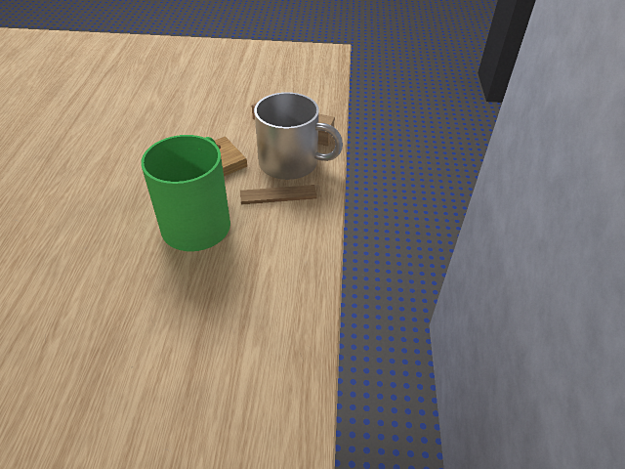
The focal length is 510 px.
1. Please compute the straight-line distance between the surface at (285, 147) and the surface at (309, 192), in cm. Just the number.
7
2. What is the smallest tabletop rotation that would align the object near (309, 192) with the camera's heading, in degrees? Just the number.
81
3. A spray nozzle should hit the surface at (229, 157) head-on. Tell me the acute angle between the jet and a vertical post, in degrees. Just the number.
0
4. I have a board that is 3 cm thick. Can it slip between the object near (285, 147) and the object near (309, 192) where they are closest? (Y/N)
N.
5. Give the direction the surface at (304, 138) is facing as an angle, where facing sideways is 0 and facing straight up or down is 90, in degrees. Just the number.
0
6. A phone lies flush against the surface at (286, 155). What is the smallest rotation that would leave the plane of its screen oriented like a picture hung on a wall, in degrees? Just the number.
0
